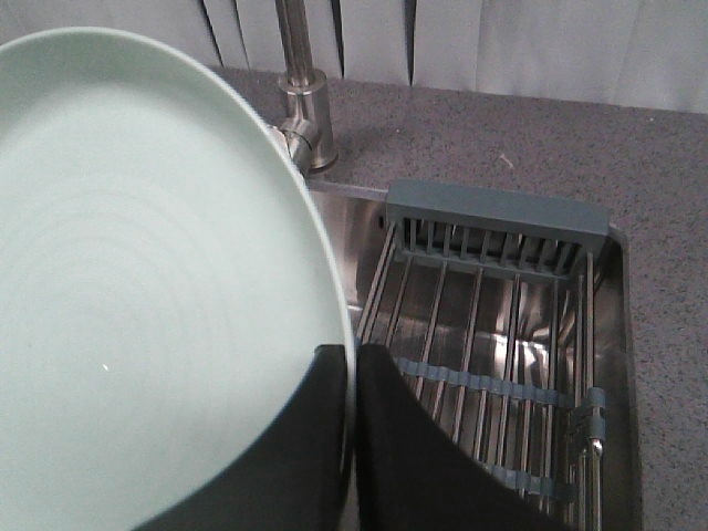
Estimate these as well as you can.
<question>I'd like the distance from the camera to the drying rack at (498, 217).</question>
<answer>~18.3in.</answer>
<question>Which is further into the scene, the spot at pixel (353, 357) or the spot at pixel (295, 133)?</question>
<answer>The spot at pixel (295, 133).</answer>
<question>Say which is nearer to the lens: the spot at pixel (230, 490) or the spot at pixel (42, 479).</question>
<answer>The spot at pixel (230, 490).</answer>
